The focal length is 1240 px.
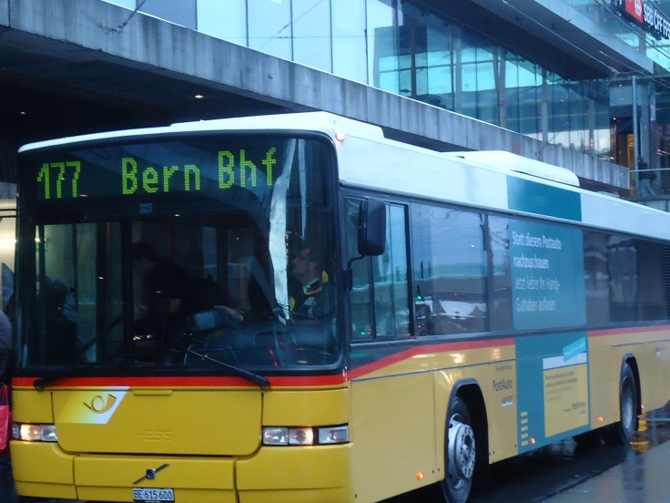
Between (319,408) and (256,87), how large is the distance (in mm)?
9349

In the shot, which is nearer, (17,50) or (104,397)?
(104,397)

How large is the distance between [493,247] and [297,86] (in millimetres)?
7387

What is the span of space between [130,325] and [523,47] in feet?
83.7

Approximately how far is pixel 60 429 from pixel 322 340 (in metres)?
2.01

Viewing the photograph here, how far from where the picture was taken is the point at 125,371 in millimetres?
8283

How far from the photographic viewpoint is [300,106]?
59.9 ft

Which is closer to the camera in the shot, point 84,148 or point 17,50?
point 84,148

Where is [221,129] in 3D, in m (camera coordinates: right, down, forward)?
(-0.76, -0.81, 8.31)

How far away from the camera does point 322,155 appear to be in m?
8.18

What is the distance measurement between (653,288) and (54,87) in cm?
821

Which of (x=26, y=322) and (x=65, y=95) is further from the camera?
(x=65, y=95)

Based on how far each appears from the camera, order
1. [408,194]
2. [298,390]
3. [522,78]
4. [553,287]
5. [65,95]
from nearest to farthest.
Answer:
[298,390] → [408,194] → [553,287] → [65,95] → [522,78]

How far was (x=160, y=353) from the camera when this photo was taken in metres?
8.24

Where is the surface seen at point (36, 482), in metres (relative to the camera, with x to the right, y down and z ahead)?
(-2.09, 1.62, 8.60)

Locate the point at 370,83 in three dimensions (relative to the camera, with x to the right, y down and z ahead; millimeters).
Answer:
(665, -3118, 23157)

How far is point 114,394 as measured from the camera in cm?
831

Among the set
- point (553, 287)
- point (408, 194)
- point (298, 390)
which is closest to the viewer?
point (298, 390)

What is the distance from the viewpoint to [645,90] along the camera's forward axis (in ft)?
132

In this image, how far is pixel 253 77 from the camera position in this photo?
16556 millimetres

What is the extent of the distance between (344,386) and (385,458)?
2.91 ft

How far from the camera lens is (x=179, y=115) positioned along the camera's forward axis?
1856 cm

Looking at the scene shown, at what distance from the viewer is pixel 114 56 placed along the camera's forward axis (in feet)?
45.6
